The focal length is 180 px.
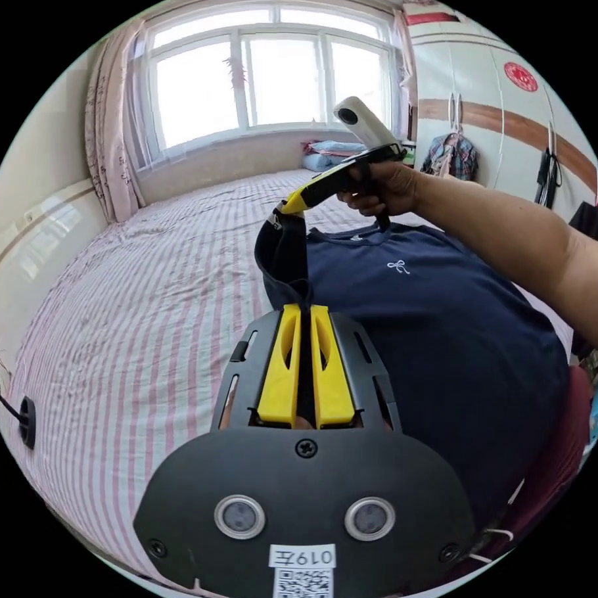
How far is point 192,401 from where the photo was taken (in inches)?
10.15

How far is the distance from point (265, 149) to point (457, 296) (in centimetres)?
251.0

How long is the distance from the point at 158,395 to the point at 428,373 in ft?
1.585

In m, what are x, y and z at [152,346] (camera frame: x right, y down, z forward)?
(-0.331, 0.105, 0.333)

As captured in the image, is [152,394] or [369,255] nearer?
[152,394]

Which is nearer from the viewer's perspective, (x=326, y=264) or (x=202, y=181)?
(x=326, y=264)

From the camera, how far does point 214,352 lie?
325 mm

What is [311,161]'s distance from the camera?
5.808ft

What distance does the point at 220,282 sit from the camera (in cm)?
48.9

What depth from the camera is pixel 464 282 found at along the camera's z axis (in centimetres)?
37.1

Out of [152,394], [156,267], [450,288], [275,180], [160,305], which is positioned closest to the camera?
[152,394]

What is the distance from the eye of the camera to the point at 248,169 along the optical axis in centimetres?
192.2

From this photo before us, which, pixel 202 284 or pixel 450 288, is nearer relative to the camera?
pixel 450 288

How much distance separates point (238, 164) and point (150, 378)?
2.439m

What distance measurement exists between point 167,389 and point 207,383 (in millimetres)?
90

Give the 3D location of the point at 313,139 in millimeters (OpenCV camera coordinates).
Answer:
(184, -2089, 1895)

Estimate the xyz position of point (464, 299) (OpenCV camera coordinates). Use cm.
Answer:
(39.6, -0.2, 33.6)

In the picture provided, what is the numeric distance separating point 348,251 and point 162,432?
1.948 feet

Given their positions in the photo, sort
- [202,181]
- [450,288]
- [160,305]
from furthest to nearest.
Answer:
[202,181] → [160,305] → [450,288]

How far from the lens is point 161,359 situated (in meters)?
0.313

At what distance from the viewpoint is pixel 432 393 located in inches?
8.69

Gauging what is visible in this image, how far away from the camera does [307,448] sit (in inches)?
1.91

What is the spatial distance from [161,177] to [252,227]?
2.112 metres
